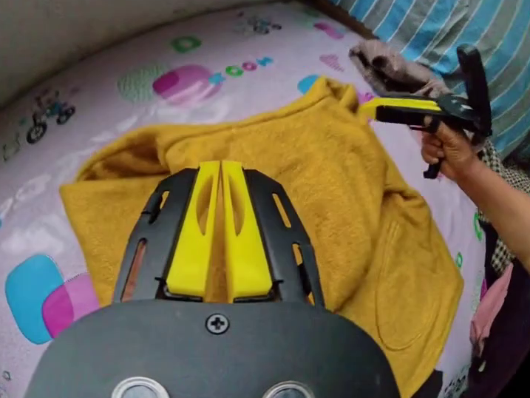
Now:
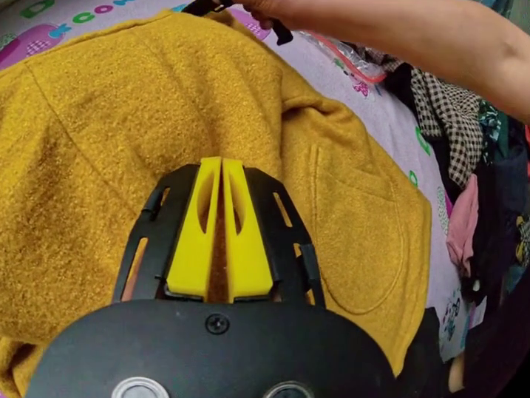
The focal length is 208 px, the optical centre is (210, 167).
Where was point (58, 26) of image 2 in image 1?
[213, 73]
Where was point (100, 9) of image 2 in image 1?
[246, 65]
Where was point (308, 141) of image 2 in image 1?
[390, 219]
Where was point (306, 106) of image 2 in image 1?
[395, 191]
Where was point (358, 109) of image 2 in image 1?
[429, 198]
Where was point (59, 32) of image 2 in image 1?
[216, 80]
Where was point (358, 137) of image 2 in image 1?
[423, 221]
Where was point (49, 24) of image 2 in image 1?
[203, 67]
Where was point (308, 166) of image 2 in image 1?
[387, 237]
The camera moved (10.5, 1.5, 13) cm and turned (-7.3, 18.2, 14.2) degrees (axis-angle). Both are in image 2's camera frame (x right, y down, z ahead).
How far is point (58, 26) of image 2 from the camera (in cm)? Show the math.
In image 1: (213, 73)
Lens distortion: too large to triangulate
Depth by eye ≈ 30.0 cm
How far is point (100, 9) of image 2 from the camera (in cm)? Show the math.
In image 1: (246, 65)
Lens distortion: too large to triangulate
Depth by eye ≈ 34.6 cm
